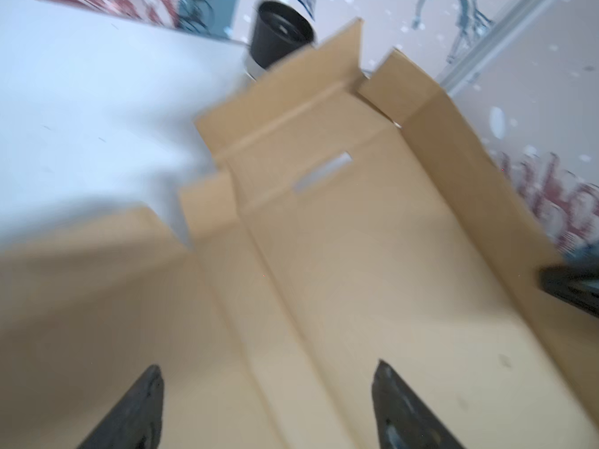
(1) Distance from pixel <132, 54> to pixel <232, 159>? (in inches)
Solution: 8.1 in
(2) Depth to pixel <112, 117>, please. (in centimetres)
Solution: 28.0 cm
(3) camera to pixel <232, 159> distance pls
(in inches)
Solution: 10.3 in
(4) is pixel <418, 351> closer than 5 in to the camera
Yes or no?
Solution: no
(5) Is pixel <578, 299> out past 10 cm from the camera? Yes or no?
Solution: yes
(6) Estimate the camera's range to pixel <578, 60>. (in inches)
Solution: 23.5 in
